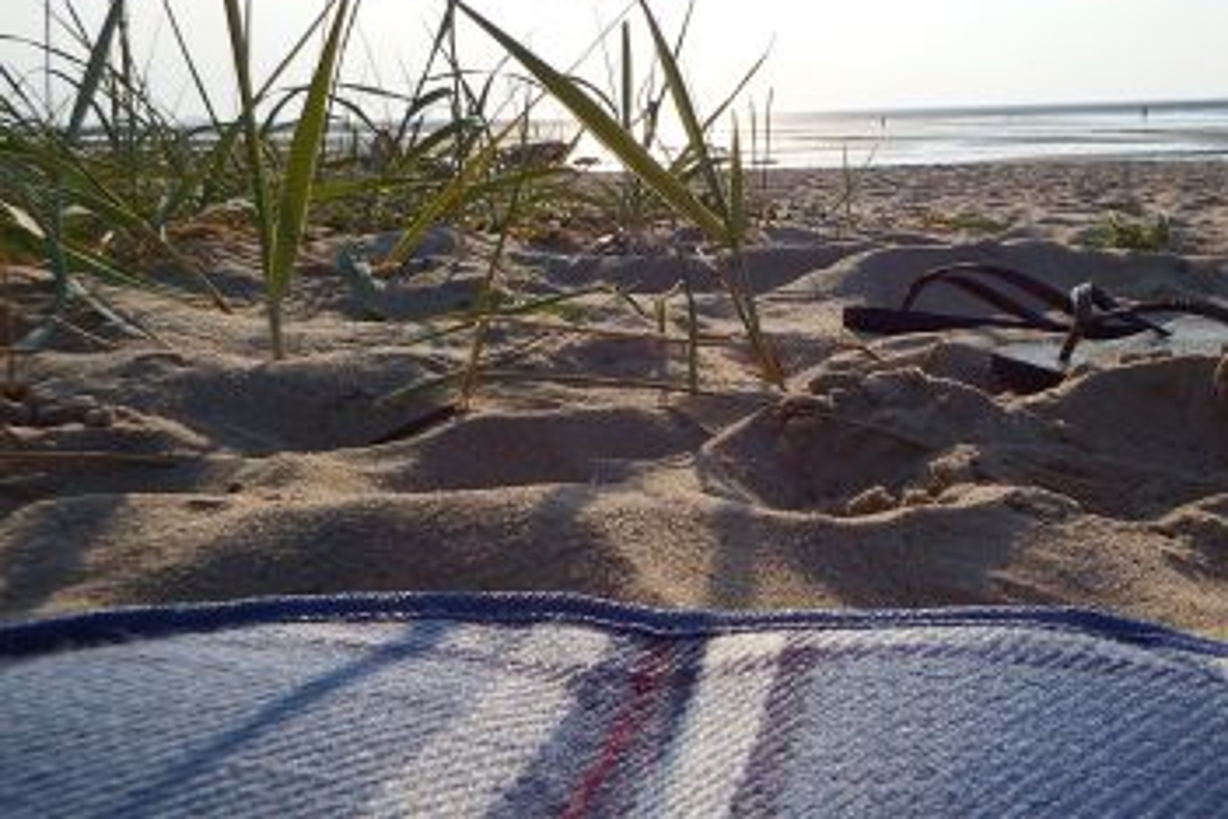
Prompt: How far are the green grass blade at (607, 131) and the spot at (704, 631) from each other in millimeters? Roughly is fine.
Response: 353 mm

Prompt: How far are the spot at (390, 533) and the spot at (932, 649) from each other in millimeters? Roughly is fine.
Response: 319 mm

Prompt: What is the depth value of the green grass blade at (607, 131) in millimeters? Roughly is fine.
Response: 1233 mm

Prompt: The spot at (907, 435) vs the spot at (704, 631), which is nearer the lens?
Response: the spot at (704, 631)

